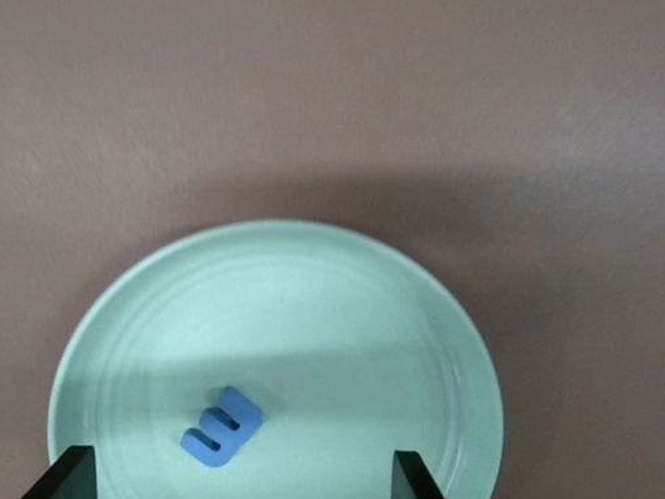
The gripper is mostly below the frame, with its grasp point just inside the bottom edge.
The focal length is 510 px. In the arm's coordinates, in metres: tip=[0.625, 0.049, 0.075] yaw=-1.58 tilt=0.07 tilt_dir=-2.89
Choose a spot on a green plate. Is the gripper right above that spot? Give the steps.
Green plate: pixel (118, 345)
Going straight down, the gripper lands at: (252, 391)
Offset right in the picture ≈ -0.058 m
Offset up in the picture ≈ 0.026 m
Picture right, in the arm's axes = (cos(yaw), sin(yaw)) = (cos(-1.58), sin(-1.58)) = (-0.009, -1.000)
Picture up, in the arm's axes = (-sin(yaw), cos(yaw)) = (1.000, -0.009)
Move = offset right · picture right + offset up · picture up = -0.058 · (-0.009, -1.000) + 0.026 · (1.000, -0.009) = (0.027, 0.058) m
Goal = tip + move = (0.625, 0.049) + (0.027, 0.058) = (0.652, 0.107) m
Distance to move = √(0.027² + 0.058²) = 0.064 m
Lined up (within 0.02 m)? 0.064 ≥ 0.02, so no
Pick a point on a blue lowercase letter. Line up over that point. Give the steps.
Blue lowercase letter: pixel (224, 428)
Going straight down, the gripper lands at: (252, 391)
Offset right in the picture ≈ -0.013 m
Offset up in the picture ≈ -0.015 m
Picture right, in the arm's axes = (cos(yaw), sin(yaw)) = (cos(-1.58), sin(-1.58)) = (-0.009, -1.000)
Picture up, in the arm's axes = (-sin(yaw), cos(yaw)) = (1.000, -0.009)
Move = offset right · picture right + offset up · picture up = -0.013 · (-0.009, -1.000) + (-0.015) · (1.000, -0.009) = (-0.015, 0.013) m
Goal = tip + move = (0.625, 0.049) + (-0.015, 0.013) = (0.610, 0.062) m
Distance to move = √((-0.015)² + 0.013²) = 0.01985 m
Already lined up (within 0.02 m)? 0.01985 < 0.02, so yes
